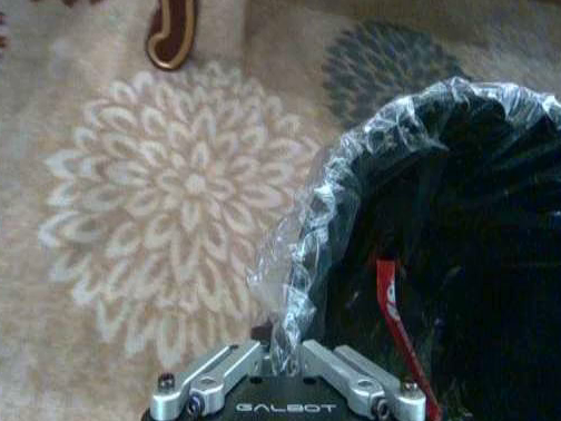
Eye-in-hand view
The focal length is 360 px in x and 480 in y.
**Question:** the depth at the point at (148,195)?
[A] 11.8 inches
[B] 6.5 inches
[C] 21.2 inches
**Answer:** C

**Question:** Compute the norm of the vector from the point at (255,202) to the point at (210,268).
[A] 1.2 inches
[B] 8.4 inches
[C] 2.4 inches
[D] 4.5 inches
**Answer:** D

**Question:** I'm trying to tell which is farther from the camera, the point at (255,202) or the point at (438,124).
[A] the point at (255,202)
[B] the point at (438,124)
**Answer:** A

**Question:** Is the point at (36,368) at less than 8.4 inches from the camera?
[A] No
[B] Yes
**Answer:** A

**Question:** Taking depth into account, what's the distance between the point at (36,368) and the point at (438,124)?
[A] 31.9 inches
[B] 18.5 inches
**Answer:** B

